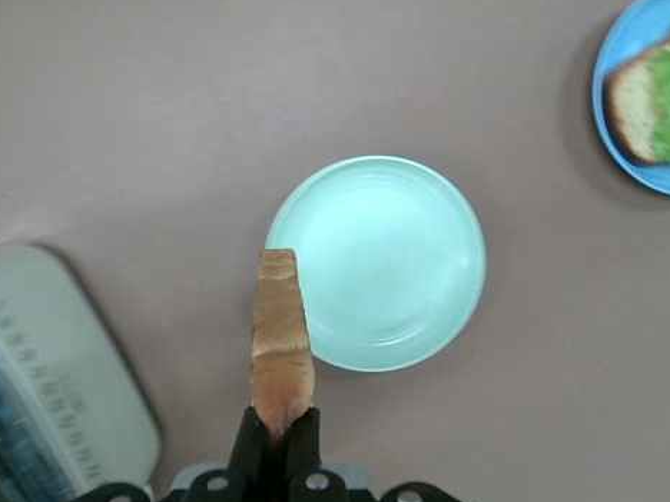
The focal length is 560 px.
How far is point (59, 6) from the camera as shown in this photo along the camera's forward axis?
0.467m

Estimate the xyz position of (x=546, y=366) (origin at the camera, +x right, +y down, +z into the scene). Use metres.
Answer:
(0.209, 0.114, 0.560)

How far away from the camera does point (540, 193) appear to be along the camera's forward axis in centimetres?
53.4

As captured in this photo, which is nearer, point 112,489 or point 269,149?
point 112,489

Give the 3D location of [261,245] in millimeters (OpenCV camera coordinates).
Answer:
(-69, -6, 516)

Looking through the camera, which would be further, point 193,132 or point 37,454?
point 193,132

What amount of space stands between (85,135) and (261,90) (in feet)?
0.536

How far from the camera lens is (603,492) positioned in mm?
586

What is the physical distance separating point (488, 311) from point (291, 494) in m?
0.460

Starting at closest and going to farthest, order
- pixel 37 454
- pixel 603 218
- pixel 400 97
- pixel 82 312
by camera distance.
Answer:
pixel 37 454 → pixel 82 312 → pixel 400 97 → pixel 603 218

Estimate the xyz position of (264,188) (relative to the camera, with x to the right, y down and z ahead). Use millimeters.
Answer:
(-66, -58, 509)

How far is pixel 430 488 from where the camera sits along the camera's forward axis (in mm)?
117

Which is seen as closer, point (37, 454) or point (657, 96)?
point (37, 454)

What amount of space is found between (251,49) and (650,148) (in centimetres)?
37.5

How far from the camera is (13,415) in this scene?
1.104 ft

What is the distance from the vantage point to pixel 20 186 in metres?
0.487

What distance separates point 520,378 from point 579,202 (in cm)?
18.1

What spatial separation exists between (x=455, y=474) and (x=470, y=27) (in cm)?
43.4

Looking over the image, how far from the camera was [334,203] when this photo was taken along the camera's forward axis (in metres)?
0.510

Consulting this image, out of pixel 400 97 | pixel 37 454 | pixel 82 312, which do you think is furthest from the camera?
pixel 400 97

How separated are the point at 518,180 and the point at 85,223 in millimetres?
406

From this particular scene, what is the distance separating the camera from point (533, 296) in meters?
0.548

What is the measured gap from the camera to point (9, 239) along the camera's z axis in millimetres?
493
